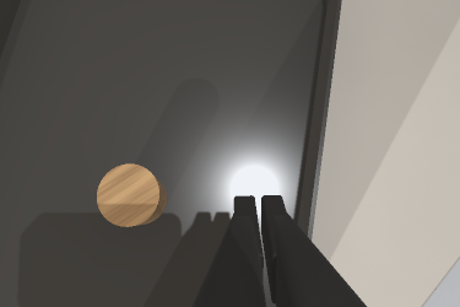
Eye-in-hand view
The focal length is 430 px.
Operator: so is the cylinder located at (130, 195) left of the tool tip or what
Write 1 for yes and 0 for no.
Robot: 1
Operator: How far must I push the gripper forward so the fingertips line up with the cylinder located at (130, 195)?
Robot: Approx. 2.3cm.
